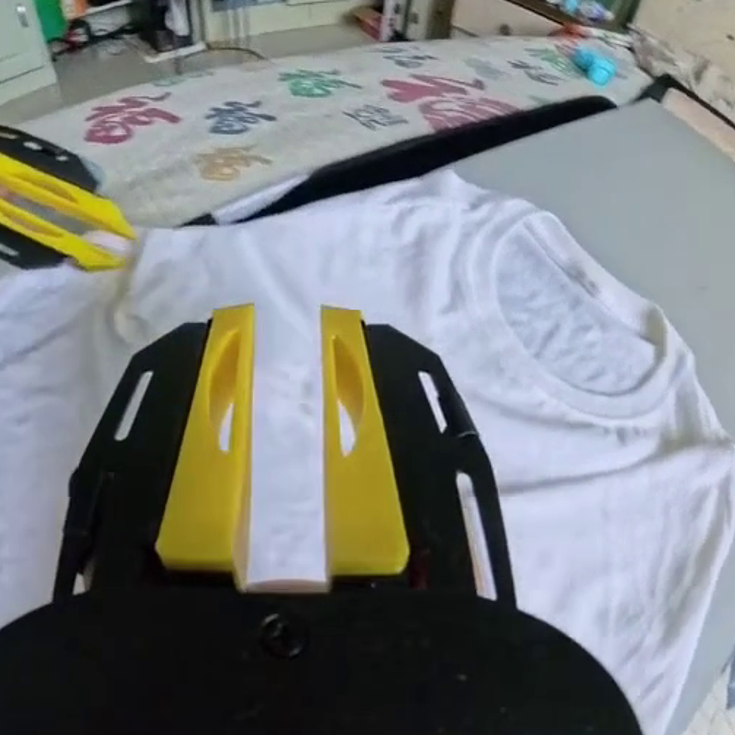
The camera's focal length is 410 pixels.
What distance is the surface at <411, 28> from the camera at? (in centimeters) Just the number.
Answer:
226.9
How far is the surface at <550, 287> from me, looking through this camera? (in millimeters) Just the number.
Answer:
438
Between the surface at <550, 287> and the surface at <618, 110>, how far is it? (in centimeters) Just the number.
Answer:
86.7
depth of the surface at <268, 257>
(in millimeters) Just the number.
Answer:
367
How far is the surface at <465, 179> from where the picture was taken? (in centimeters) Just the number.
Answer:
52.7
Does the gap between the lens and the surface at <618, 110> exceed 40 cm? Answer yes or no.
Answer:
yes
